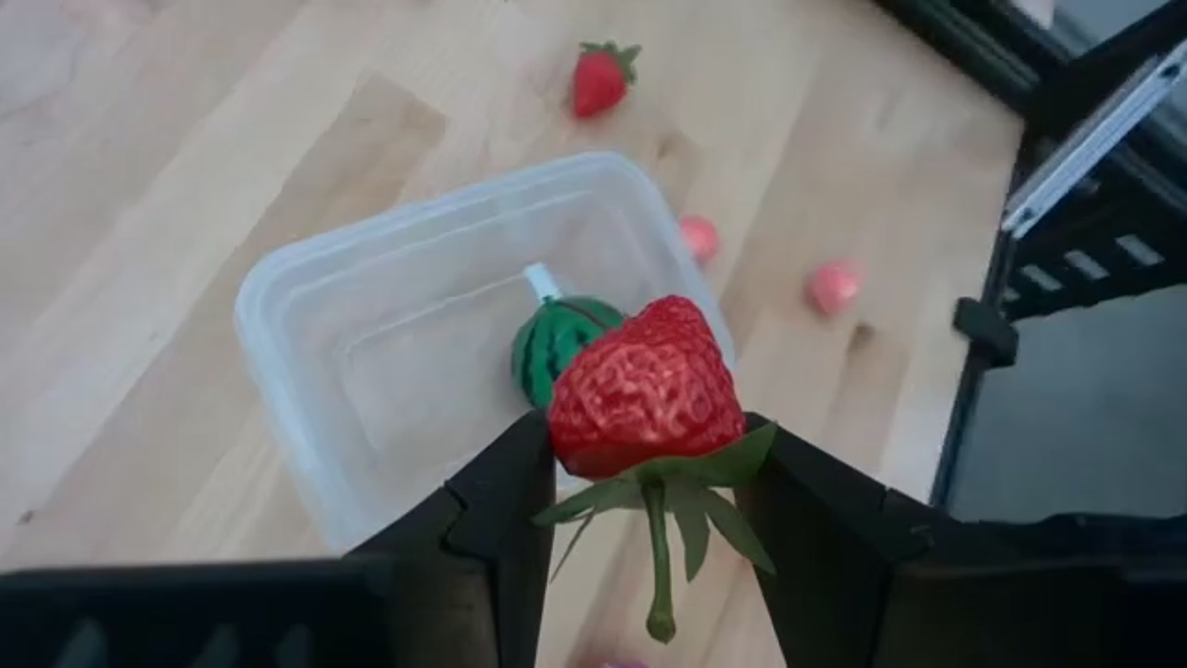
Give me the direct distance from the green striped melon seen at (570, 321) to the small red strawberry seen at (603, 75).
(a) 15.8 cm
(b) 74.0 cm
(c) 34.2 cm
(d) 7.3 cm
a

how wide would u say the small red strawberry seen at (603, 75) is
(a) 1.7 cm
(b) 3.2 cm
b

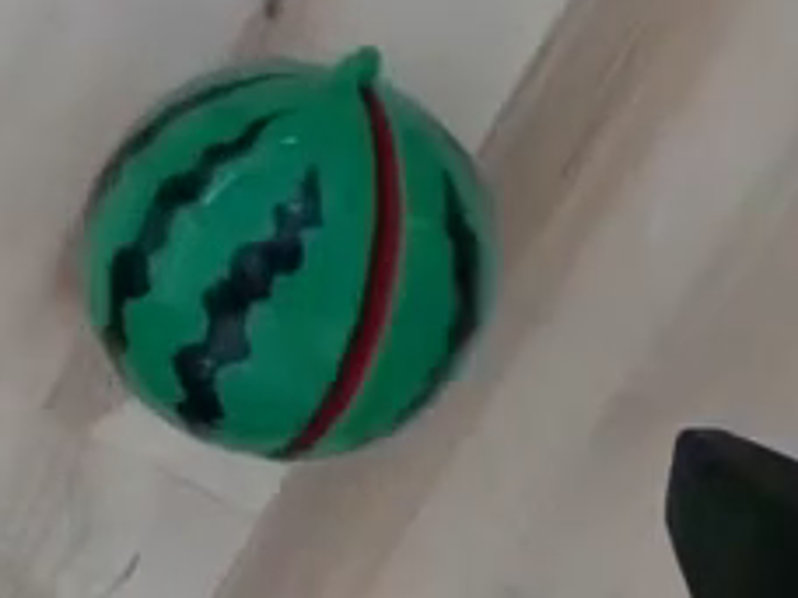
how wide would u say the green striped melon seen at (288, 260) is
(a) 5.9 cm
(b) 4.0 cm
a

